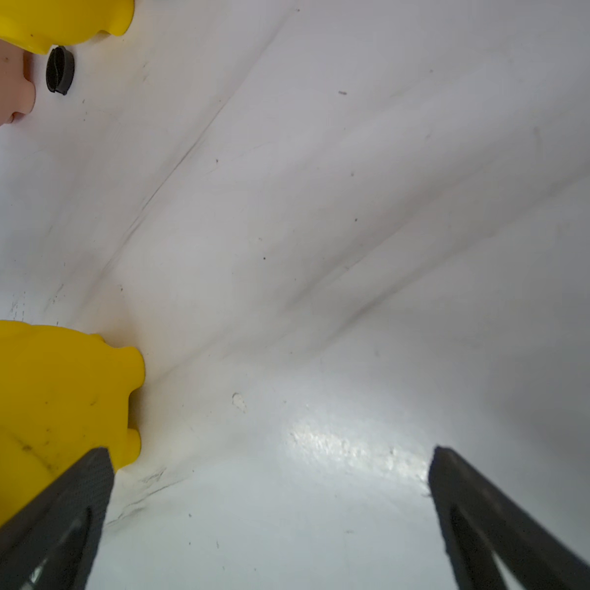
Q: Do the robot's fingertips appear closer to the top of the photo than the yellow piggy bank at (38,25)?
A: No.
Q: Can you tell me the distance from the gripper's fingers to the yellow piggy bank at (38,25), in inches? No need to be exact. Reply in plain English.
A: The Euclidean distance from the gripper fingertips to the yellow piggy bank at (38,25) is 10 in.
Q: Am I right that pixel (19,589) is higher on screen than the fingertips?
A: No.
